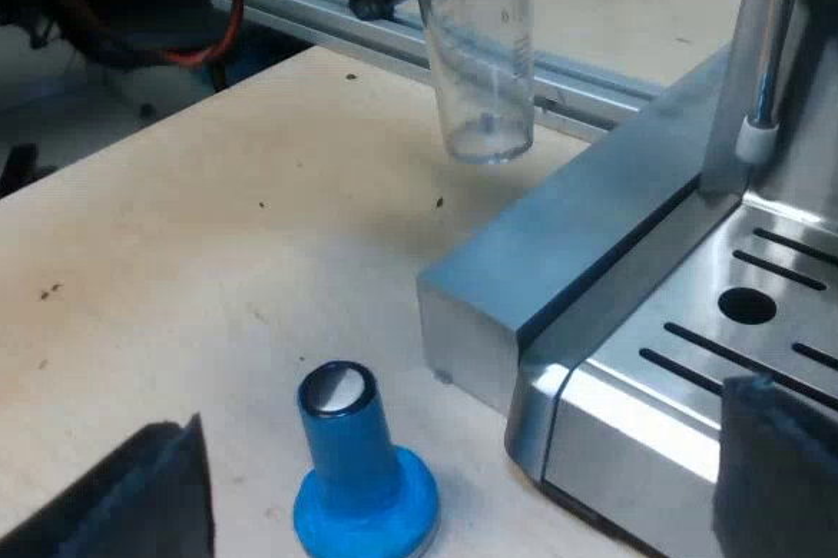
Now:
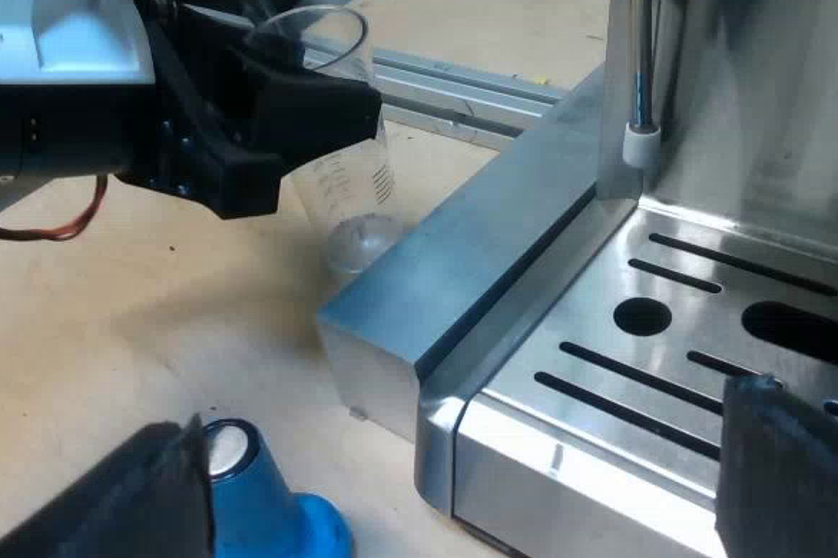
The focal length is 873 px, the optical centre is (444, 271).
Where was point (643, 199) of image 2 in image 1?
[747, 195]
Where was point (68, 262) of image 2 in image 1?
[160, 208]
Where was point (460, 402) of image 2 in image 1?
[564, 370]
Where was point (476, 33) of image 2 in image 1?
[565, 26]
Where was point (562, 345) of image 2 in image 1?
[666, 325]
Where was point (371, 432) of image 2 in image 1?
[455, 396]
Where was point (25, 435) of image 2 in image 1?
[118, 366]
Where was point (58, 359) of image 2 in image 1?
[150, 298]
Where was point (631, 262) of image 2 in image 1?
[735, 253]
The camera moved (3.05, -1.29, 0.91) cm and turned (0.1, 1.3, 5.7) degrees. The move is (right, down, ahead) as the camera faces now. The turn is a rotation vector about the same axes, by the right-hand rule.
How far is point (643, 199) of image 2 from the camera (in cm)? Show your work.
Match in image 1: (747, 195)
Lens distortion: small
Corrected for the turn = (747, 195) rotated by (-0.1, -1.3, -5.7) degrees = (716, 169)
Parallax in x = 716 - 643 = 73 px
Pixels from centre = 716 - 444 = 272 px
Depth = (focal length * move right - pixels from centre * move ahead) / parallax = (873 * 3.05 - 272 * 0.91) / 73 = (2662.65 - 247.52) / 73 = 2415.13 / 73 = 33.1 cm
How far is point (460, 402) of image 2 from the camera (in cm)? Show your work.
Match in image 1: (564, 370)
Lens distortion: small
Corrected for the turn = (564, 370) rotated by (-0.1, -1.3, -5.7) degrees = (553, 360)
Parallax in x = 553 - 460 = 93 px
Pixels from centre = 553 - 444 = 109 px
Depth = (focal length * move right - pixels from centre * move ahead) / parallax = (873 * 3.05 - 109 * 0.91) / 93 = (2662.65 - 99.19) / 93 = 2563.46 / 93 = 27.6 cm
